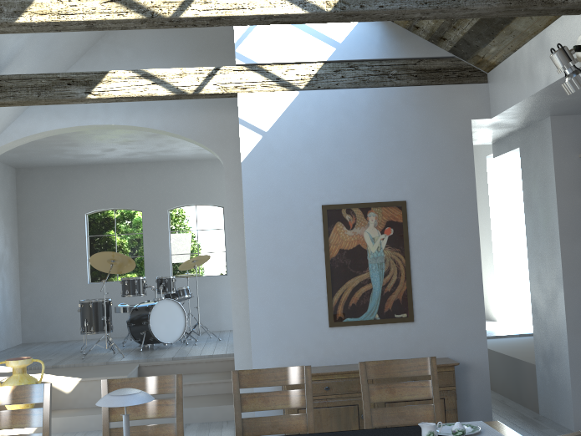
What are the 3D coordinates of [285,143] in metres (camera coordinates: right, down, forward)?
(-0.04, -0.64, 6.39)

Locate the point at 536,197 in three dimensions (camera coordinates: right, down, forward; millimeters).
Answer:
(2314, -193, 6959)

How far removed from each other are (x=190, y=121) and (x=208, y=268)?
5486mm

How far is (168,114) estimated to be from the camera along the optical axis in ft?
25.0

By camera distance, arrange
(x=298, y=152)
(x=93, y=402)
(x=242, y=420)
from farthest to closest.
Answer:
(x=93, y=402)
(x=298, y=152)
(x=242, y=420)

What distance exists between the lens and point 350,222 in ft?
20.9

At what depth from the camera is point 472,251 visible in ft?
21.1

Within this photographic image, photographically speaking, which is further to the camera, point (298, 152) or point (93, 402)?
point (93, 402)

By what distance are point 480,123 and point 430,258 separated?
1.35 meters

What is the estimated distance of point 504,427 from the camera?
12.0ft

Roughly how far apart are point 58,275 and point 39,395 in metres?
8.64

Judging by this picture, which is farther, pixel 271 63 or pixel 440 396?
pixel 271 63

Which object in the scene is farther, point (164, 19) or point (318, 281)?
point (318, 281)

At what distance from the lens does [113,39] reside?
7623 mm

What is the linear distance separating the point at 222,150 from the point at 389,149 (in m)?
1.95

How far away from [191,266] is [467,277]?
554cm

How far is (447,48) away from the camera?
6.46 meters

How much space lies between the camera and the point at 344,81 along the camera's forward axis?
21.2 ft

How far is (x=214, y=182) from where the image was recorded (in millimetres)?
12763

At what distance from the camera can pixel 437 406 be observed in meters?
4.31

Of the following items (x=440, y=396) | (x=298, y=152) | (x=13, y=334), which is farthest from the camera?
(x=13, y=334)

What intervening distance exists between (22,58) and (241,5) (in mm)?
2954

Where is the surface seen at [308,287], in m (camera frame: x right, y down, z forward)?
(0.15, 0.60, 6.32)
